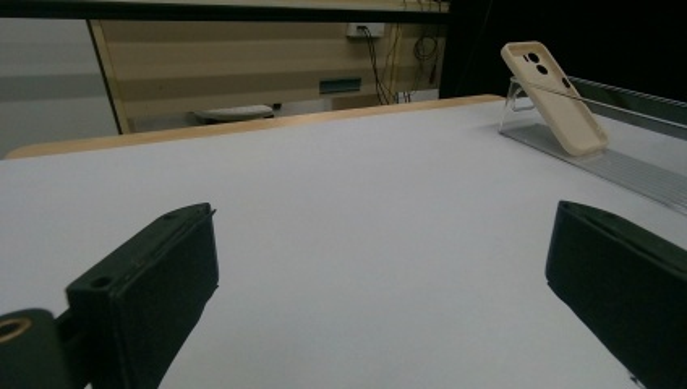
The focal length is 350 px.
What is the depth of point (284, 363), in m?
0.171
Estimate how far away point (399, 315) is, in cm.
20.1
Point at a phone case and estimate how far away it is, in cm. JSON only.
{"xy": [579, 132], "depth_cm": 42.9}
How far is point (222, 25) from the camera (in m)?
1.272
